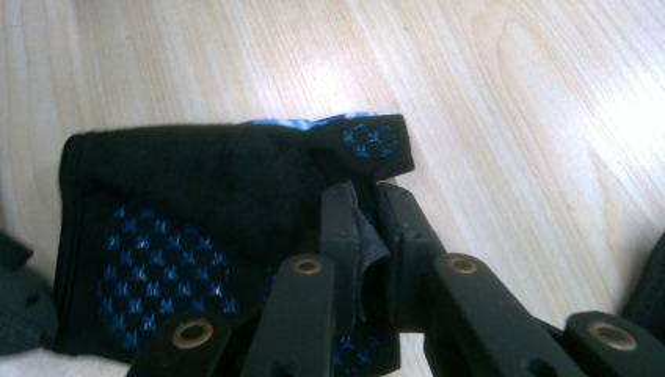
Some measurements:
ok so pixel (115, 233) and pixel (297, 278), which one is further away from the camera in this shot
pixel (115, 233)
Guess how far pixel (615, 18) is from the lens. Give it in inches.
about 6.5 inches
Is pixel (284, 198) more distant from the camera than 2.3 inches? (Y/N)
Y
Looking at this photo, what's the depth of pixel (579, 285) (inches)?
about 4.9 inches
Camera-to-pixel (21, 327) range (inches)?
about 3.4 inches
Let me know the depth of pixel (43, 303). Give it in inches.
about 3.7 inches
